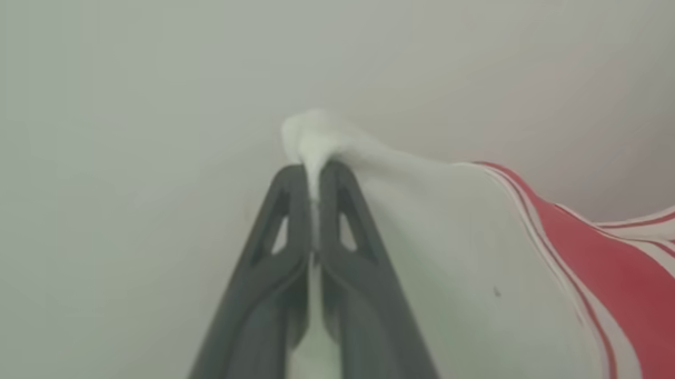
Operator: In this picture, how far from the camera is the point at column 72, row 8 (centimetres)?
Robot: 24.5 centimetres
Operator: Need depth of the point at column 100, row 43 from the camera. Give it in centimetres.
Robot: 25.6 centimetres
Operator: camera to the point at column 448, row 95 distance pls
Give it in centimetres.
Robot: 33.1 centimetres
